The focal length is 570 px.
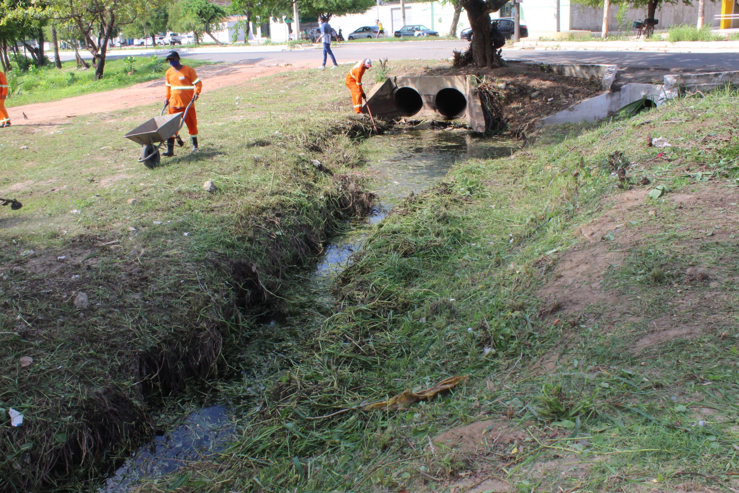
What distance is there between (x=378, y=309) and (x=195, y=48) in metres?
39.6

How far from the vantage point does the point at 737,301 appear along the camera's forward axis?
144 inches

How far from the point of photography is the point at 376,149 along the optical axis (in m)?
11.4

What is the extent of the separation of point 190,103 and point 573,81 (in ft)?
25.8

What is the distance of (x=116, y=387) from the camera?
3.89 meters

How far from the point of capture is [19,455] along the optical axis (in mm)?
3330

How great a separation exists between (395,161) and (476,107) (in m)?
2.58

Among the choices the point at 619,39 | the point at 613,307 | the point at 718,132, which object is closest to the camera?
the point at 613,307

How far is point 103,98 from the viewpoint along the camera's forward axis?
16887 millimetres

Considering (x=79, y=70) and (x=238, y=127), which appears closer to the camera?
(x=238, y=127)

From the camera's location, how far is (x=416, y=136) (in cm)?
1279

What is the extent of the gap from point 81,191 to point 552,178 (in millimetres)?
5903

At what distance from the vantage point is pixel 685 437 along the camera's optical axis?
262cm

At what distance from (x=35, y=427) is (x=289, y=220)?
357 cm

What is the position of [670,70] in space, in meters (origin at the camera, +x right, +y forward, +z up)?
(5.97, 11.50, 3.48)

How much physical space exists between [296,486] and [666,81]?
8541 mm

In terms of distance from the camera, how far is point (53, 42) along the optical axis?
37.1m

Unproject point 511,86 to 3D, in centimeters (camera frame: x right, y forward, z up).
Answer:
(298, 1208, 336)

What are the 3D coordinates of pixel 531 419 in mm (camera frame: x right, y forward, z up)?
(858, 3043, -912)

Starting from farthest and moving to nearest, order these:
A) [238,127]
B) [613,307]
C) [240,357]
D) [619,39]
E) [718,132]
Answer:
[619,39]
[238,127]
[718,132]
[240,357]
[613,307]

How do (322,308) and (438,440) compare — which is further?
(322,308)

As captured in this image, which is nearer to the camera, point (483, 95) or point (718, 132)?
point (718, 132)

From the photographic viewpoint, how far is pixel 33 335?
4038mm
